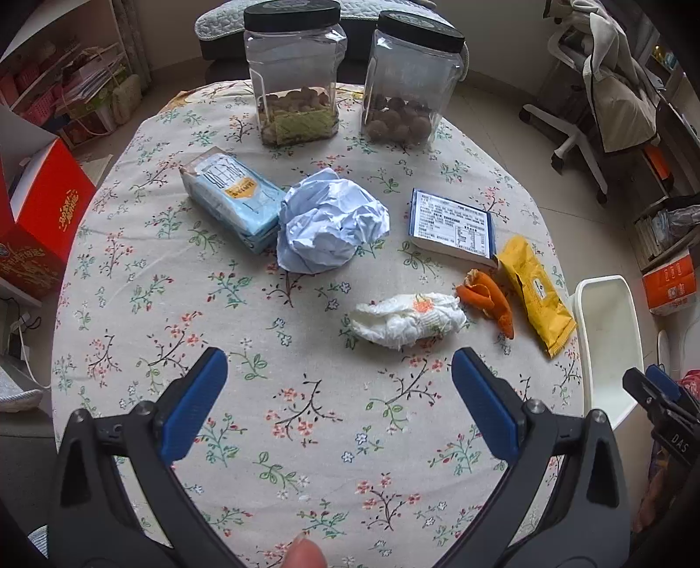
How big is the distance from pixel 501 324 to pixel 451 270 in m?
0.070

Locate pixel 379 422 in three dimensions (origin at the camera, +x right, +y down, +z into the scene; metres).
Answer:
(0.031, 0.112, 0.181)

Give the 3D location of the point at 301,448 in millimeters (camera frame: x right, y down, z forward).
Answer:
(-28, 130, 169)

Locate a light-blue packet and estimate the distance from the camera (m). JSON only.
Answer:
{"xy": [230, 197], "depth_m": 0.208}

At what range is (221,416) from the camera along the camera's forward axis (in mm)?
173

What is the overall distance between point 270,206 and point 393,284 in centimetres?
12.1

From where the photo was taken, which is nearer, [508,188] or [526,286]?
[526,286]

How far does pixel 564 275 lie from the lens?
22.26 inches

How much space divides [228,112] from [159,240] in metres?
0.204

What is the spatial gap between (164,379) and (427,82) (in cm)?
37.6

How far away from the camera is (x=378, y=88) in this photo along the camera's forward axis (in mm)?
237

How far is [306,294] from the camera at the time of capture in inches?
8.61

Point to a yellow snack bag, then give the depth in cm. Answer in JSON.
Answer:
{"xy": [536, 293], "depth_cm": 22.6}

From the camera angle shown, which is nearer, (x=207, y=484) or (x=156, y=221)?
(x=207, y=484)

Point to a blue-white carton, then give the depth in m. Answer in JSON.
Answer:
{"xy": [453, 227], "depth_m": 0.234}

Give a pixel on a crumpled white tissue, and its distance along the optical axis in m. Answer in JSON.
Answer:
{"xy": [407, 320], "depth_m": 0.186}

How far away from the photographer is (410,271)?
0.233 meters

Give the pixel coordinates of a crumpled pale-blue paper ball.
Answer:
[330,221]

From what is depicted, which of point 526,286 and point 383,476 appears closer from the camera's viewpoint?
point 383,476

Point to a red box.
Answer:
[40,219]

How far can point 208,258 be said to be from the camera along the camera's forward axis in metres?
0.222

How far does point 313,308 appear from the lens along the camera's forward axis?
21.4cm

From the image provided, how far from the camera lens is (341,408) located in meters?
0.185
